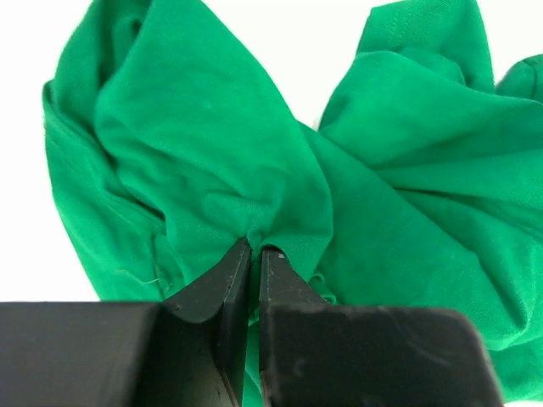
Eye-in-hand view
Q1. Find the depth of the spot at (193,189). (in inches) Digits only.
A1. 6

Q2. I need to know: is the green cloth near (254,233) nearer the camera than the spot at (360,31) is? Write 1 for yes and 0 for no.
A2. 1

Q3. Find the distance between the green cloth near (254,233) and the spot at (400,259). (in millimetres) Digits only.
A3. 66

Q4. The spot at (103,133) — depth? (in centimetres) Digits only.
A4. 16

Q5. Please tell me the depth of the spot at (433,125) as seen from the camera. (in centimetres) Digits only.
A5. 16

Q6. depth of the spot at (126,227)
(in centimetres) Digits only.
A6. 17

